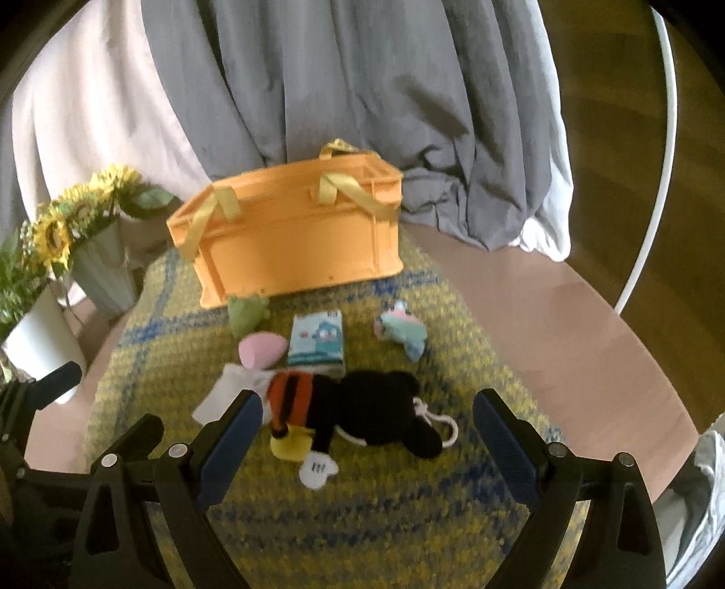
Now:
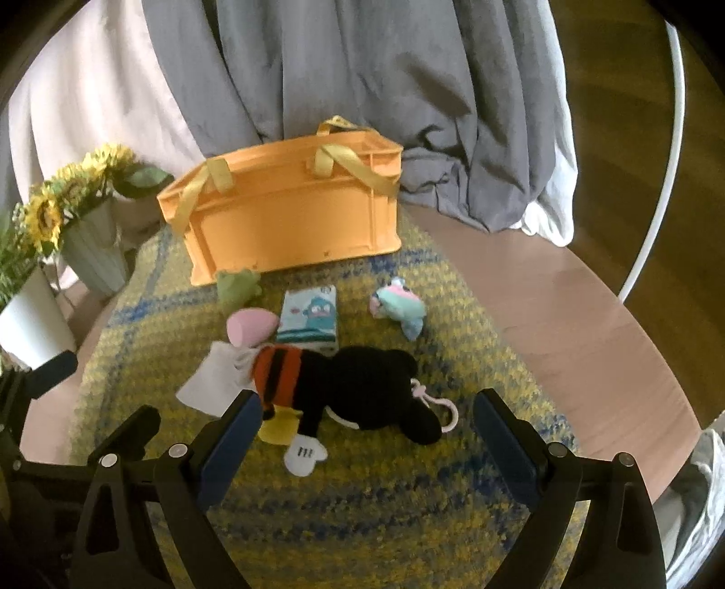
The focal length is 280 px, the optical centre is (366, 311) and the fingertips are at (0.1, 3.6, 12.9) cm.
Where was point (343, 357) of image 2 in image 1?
[350, 379]
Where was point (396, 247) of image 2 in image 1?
[398, 270]
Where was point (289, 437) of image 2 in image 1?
[303, 454]
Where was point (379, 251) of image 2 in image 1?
[381, 274]
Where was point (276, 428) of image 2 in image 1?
[290, 446]
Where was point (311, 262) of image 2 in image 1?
[317, 286]
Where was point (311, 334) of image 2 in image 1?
[320, 357]
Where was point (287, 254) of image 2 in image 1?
[293, 279]
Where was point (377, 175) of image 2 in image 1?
[379, 202]
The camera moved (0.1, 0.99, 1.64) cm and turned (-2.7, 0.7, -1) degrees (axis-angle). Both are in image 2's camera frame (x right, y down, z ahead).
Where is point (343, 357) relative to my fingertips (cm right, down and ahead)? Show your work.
Match in image 1: (350, 379)
Lens distortion: small
Without the rotation = (350, 379) rotated by (2.7, -0.7, 1) degrees = (346, 365)
Disparity in y = 365 - 357 = 8 px, too small to triangulate
Estimated depth ~ 17.9 cm
Right of the camera = (x - centre x) * depth / focal length = (343 - 366) * 17.9 / 280 = -1.5 cm
Down from the camera = (y - centre y) * depth / focal length = (357 - 311) * 17.9 / 280 = 2.9 cm
From the fingertips = (right, down, depth) - fingertips = (-1.5, 2.9, 17.9) - (0.1, 3.6, 12.9) = (-1.6, -0.7, 5.0) cm
Between the fingers? no
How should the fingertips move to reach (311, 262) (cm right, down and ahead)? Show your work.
Match in image 1: (317, 286)
Lens distortion: small
Without the rotation = (317, 286) rotated by (2.7, -0.7, 1) degrees = (314, 272)
Disparity in y = 272 - 262 = 10 px
Pixels from centre = 272 - 311 = -39 px
Depth = (focal length * move down - pixels from centre * move ahead) / disparity = (280 * 0.99 - (-39) * 1.64) / 10 = (277.2 - (-63.96)) / 10 = 341.16 / 10 = 34.1 cm
Right of the camera ~ -6.9 cm
Down from the camera ~ -6.1 cm
From the fingertips = (right, down, depth) - fingertips = (-6.9, -6.1, 34.1) - (0.1, 3.6, 12.9) = (-7.0, -9.7, 21.2) cm
Between the fingers? no
